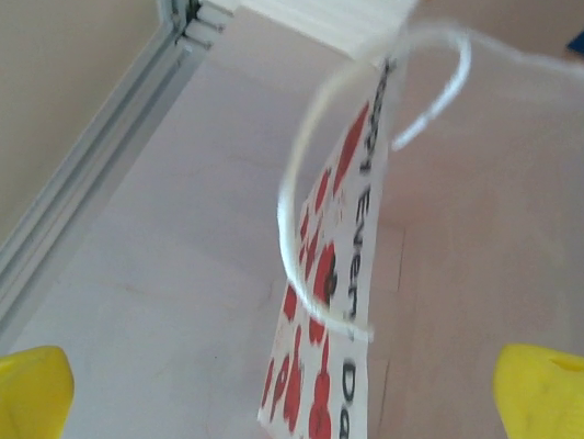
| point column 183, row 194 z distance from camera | 42.7cm |
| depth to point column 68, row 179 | 43.8cm |
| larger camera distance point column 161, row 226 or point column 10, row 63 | point column 161, row 226 |
